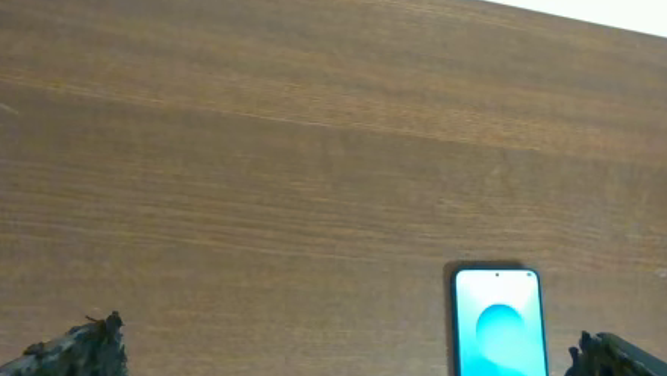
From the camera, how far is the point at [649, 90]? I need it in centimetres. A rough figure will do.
approximately 48 cm
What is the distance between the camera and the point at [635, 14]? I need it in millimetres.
approximately 473 mm
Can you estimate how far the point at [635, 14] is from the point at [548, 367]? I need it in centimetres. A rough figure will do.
approximately 36 cm
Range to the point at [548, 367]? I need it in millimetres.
approximately 388 mm
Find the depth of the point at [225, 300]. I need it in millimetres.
approximately 352 mm
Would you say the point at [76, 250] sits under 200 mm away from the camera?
no
